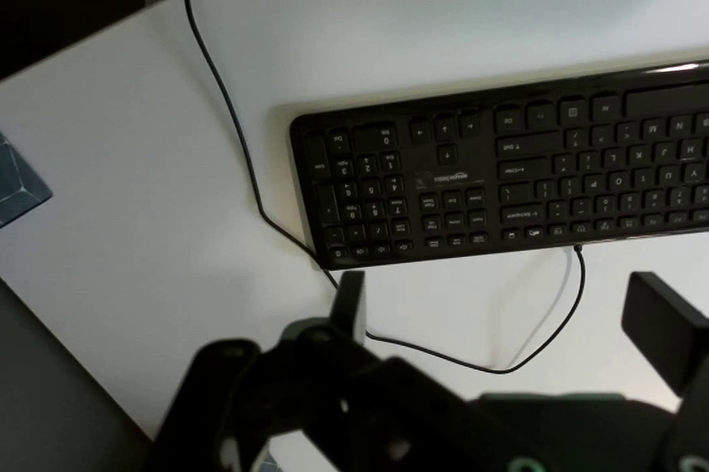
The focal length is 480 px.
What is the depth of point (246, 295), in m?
0.476
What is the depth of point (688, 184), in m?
0.385
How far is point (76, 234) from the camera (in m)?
0.451
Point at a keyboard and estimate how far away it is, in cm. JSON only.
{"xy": [664, 150], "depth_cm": 37.0}
